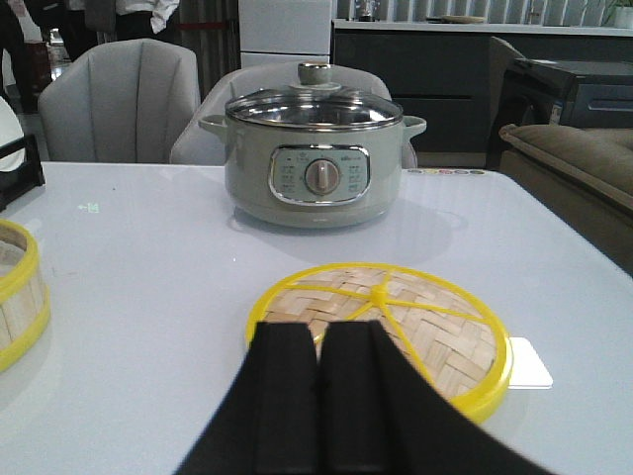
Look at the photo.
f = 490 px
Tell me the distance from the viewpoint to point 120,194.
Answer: Around 73.1 cm.
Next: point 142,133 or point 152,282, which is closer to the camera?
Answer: Point 152,282.
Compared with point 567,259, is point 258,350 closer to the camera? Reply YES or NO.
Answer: YES.
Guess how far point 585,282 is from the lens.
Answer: Around 53.4 cm.
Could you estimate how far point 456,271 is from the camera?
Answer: Around 54.6 cm.
